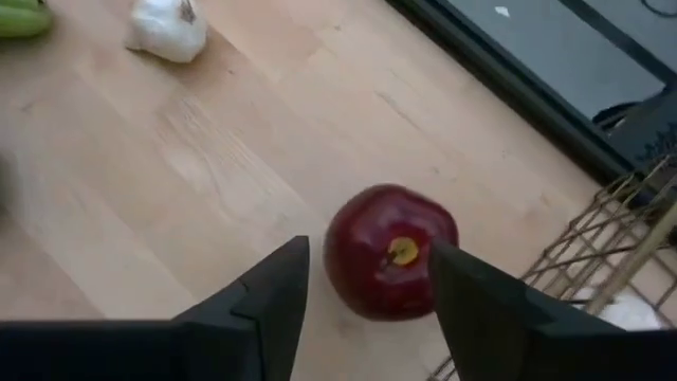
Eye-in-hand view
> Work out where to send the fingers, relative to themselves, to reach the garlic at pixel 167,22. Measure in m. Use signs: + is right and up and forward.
(-0.122, 0.081, 0.146)
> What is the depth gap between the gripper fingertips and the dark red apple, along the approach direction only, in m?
0.051
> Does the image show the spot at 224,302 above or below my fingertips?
below
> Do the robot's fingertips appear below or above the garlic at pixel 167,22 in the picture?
below
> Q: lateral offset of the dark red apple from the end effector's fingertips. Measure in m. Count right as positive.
0.011
